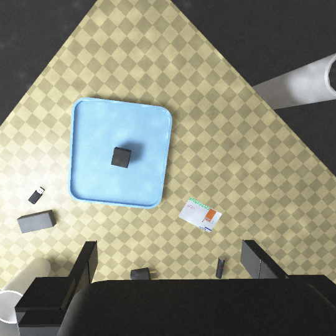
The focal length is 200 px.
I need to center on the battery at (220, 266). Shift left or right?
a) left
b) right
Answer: b
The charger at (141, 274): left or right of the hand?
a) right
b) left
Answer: b
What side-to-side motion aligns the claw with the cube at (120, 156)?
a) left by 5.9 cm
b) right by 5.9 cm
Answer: a
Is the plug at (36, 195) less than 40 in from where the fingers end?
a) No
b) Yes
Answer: b
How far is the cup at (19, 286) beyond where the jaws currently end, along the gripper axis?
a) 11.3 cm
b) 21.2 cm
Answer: b
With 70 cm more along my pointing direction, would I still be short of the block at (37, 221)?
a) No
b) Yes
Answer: a
